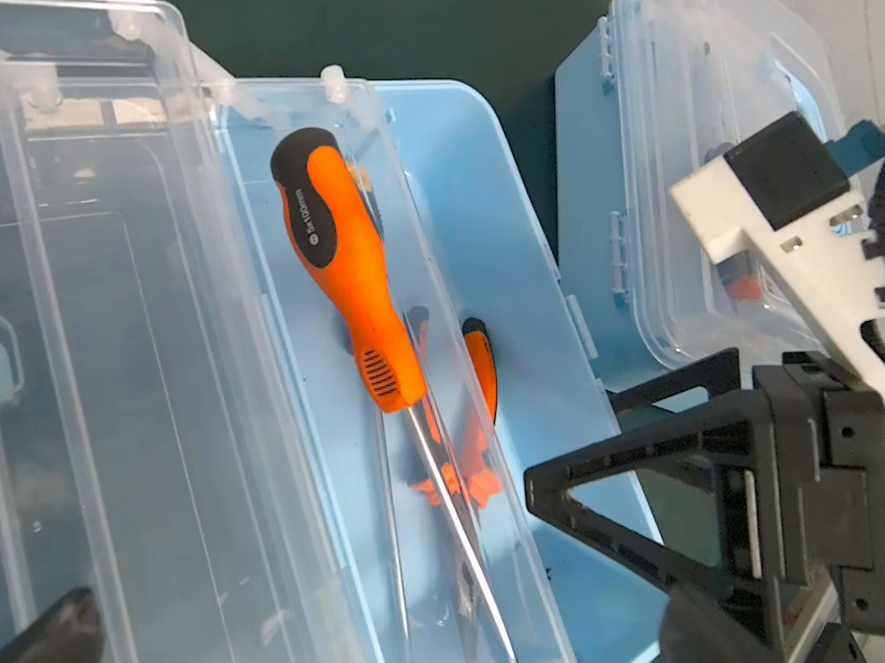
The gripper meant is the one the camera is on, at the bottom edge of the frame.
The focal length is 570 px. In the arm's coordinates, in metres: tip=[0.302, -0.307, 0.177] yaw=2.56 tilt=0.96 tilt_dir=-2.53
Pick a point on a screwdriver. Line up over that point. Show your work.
Screwdriver: pixel (334, 230)
Going straight down, the gripper lands at: (193, 593)
Error right in the picture ≈ 0.016 m
Error up in the picture ≈ 0.112 m
Picture right, in the arm's axes = (cos(yaw), sin(yaw)) = (cos(2.56), sin(2.56)) = (-0.836, 0.549)
Picture up, in the arm's axes = (-sin(yaw), cos(yaw)) = (-0.549, -0.836)
Move = error right * picture right + error up * picture up = 0.016 * (-0.836, 0.549) + 0.112 * (-0.549, -0.836) = (-0.075, -0.085) m
Target = tip + move = (0.302, -0.307) + (-0.075, -0.085) = (0.227, -0.392) m
Length of the move = sqrt((-0.075)^2 + (-0.085)^2) = 0.113 m
Already lined up (within 0.02 m)? 0.113 >= 0.02, so no
